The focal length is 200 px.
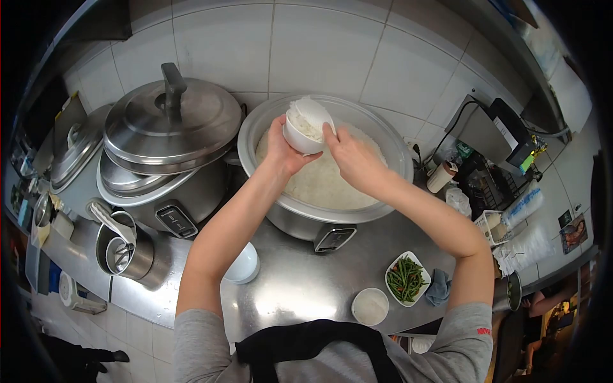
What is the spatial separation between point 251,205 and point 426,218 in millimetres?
256

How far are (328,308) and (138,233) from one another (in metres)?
0.585

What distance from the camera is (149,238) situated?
0.455m

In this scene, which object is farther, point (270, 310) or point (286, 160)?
point (270, 310)

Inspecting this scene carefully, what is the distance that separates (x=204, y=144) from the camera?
0.389m

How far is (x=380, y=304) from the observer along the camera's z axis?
16.88 inches

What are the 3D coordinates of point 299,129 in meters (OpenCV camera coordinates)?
(-0.013, -0.122, 0.330)

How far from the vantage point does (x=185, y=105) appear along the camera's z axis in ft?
1.214

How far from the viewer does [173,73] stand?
308mm

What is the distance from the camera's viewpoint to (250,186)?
0.285m

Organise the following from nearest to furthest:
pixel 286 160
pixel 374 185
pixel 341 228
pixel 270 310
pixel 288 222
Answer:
pixel 374 185 < pixel 286 160 < pixel 341 228 < pixel 270 310 < pixel 288 222

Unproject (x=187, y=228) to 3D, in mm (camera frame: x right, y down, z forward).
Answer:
(-307, 75, 434)

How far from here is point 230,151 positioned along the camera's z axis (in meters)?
0.437

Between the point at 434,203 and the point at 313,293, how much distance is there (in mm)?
399

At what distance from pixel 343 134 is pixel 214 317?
32.7 cm

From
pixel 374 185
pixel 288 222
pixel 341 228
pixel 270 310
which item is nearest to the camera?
pixel 374 185

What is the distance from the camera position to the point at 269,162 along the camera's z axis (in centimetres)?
29.5

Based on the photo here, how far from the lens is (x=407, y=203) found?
0.252m

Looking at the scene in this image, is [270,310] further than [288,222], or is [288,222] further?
[288,222]

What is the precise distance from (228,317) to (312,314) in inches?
8.98

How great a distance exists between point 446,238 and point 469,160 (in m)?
0.740

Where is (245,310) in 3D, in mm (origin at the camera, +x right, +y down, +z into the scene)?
(-164, 297, 448)
